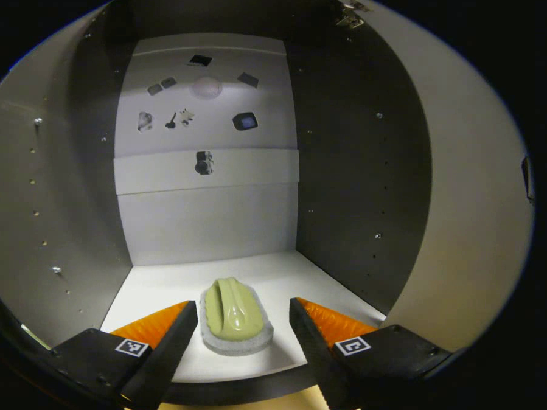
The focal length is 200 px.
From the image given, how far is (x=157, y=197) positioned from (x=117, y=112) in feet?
0.721

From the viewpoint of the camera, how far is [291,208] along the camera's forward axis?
0.389 meters

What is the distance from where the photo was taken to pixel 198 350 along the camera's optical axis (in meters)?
0.133

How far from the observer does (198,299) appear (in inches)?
8.97

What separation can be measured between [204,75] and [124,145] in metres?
0.221

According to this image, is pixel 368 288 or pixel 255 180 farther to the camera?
pixel 255 180

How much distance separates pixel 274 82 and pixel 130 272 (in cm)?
52.1

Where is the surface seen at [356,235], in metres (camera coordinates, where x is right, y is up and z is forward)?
(0.113, -0.045, 0.244)

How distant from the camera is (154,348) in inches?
2.42

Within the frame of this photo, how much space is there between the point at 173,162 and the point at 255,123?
0.565ft

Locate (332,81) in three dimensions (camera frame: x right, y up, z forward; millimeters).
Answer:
(100, 211, 231)

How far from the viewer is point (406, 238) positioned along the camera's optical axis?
0.541 ft

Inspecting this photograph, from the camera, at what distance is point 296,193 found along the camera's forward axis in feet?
1.263

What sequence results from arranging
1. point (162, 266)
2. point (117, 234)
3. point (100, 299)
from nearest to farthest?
point (100, 299)
point (117, 234)
point (162, 266)

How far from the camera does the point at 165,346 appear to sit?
0.218ft

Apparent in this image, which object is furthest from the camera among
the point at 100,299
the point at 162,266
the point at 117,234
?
the point at 162,266

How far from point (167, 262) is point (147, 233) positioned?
3.03 inches

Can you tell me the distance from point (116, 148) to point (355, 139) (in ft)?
1.287

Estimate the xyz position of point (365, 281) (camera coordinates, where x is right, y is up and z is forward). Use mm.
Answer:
(127, -112, 220)

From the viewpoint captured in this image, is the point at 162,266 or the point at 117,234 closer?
the point at 117,234

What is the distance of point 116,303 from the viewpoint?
6.84 inches

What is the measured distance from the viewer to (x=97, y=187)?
200 millimetres
